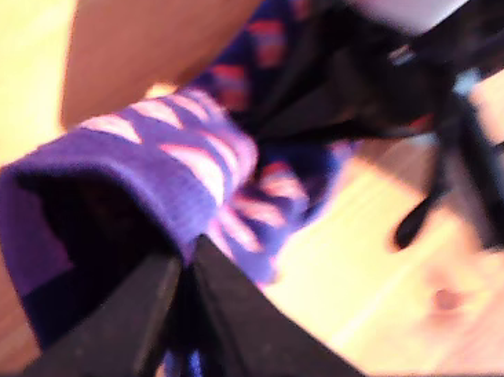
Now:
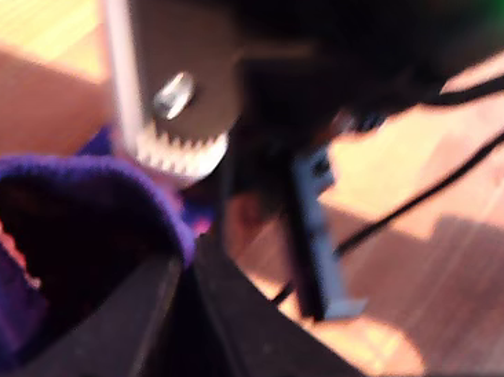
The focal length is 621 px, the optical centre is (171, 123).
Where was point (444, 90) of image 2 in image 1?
moved
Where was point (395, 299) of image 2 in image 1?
out of view
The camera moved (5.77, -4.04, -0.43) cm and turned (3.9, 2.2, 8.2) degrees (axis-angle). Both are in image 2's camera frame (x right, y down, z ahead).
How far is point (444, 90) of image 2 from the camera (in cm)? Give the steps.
Match in image 1: it moved, so can't triangulate
Depth by eye ≈ 18.8 cm
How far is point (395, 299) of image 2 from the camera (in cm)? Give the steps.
Match in image 1: out of view, so can't triangulate
Depth by eye ≈ 34.2 cm
